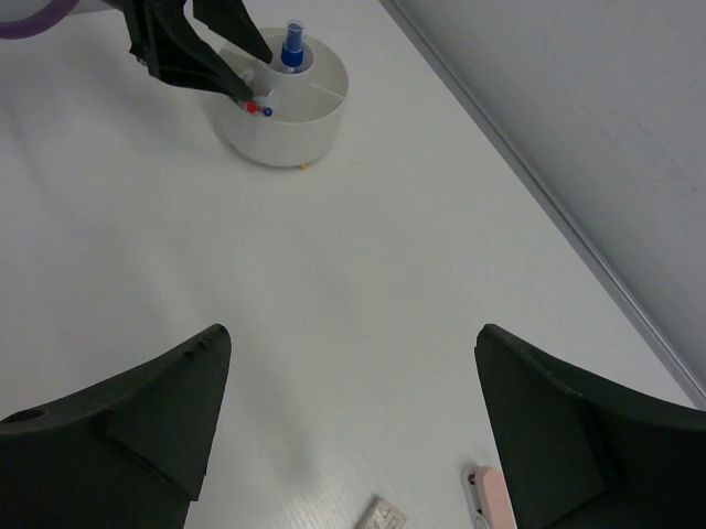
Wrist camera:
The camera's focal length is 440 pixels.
Looking through the camera, the white container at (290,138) is about 47.0 cm away.
The sideways correction needed to align the end effector with the white container is 6.9 cm to the left.
